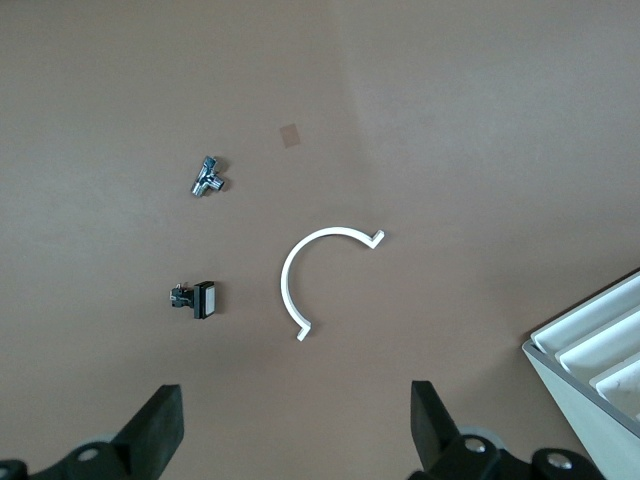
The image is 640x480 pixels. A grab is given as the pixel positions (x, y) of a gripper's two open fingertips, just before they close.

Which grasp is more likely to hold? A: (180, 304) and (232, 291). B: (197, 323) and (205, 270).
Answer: B

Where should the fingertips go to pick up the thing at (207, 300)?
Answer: [[204, 271], [208, 324]]

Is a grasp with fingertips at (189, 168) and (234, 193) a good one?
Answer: Yes

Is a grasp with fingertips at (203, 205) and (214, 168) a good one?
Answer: No

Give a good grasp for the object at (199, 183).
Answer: [[195, 171], [229, 189]]

